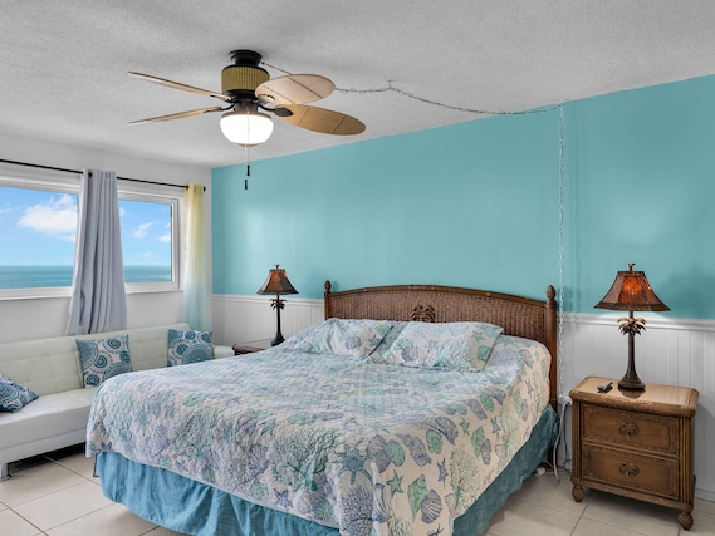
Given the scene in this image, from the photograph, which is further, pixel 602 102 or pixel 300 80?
pixel 602 102

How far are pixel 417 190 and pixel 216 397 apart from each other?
2369 mm

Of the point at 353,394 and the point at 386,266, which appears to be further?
the point at 386,266

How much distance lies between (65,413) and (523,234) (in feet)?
11.6

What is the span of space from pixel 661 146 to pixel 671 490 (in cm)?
199

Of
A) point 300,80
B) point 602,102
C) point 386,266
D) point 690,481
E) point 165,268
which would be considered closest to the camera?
point 300,80

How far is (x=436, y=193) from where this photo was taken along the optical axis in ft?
13.3

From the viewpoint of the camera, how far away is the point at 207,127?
3983mm

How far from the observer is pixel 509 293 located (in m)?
3.70

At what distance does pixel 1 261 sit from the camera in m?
4.27

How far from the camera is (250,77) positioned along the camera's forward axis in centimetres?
253

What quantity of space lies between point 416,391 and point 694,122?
7.50ft

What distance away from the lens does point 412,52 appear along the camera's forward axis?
2600 millimetres

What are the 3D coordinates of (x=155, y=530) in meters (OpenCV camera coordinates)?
(-1.08, 1.41, 2.75)

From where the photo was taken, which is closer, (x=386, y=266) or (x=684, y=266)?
(x=684, y=266)

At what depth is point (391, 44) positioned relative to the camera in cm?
251

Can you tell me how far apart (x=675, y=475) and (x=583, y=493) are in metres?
0.54

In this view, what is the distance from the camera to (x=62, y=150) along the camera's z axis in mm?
4477

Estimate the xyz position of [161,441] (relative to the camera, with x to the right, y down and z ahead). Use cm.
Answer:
(-98, 87, 256)

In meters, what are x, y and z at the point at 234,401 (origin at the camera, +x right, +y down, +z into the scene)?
(-0.60, 0.65, 2.51)

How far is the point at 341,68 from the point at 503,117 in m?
1.45

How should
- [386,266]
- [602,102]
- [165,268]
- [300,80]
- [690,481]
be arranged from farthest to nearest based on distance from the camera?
[165,268] → [386,266] → [602,102] → [690,481] → [300,80]

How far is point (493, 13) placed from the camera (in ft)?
7.20
